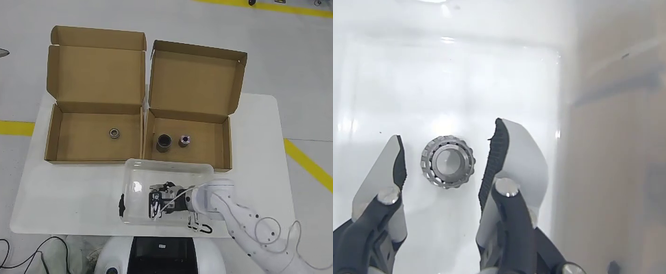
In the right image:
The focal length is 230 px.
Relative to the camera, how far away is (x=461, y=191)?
0.538 ft

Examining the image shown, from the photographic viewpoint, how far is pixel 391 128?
149 mm

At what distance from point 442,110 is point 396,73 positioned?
1.71 inches

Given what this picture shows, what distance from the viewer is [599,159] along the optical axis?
16.0cm

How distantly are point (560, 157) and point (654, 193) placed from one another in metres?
0.070

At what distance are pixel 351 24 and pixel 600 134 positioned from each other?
0.187m

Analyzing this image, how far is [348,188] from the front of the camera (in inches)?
5.38

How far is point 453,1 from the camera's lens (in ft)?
0.434

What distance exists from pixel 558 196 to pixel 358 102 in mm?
165

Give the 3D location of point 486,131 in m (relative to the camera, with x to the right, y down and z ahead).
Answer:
(-0.011, -0.004, 0.172)

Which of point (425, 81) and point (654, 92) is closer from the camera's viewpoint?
point (654, 92)

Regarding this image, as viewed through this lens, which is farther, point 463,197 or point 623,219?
point 463,197

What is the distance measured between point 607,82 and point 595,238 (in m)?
0.098

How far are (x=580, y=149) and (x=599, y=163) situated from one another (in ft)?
0.063

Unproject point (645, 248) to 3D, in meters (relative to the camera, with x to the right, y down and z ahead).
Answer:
(0.072, 0.056, 0.127)

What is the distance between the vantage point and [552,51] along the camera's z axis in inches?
7.51

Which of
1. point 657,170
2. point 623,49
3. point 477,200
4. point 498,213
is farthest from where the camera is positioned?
point 477,200

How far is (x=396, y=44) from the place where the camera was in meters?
0.152

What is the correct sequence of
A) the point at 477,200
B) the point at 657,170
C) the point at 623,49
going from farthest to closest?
the point at 477,200 → the point at 623,49 → the point at 657,170

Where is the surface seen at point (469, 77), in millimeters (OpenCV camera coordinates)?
(-23, -45, 170)

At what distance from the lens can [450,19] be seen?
152 mm

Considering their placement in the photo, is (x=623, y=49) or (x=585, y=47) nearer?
(x=623, y=49)

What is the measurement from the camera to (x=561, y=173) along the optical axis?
18.6 cm
